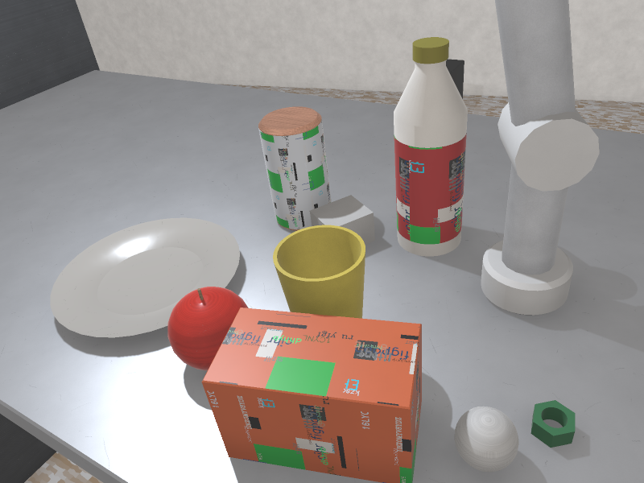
what depth is the box at x=319, y=393 at
[inches] A rough figure will do. 12
How much extra distance from the camera does the can at x=295, y=164 have compared with the spot at x=282, y=257 (inches)? A rough figure will do. 6
The plate at x=142, y=276 or the spot at x=306, y=266, farther from camera? plate at x=142, y=276
depth of the spot at x=187, y=307
[inches] A rough figure will do. 17
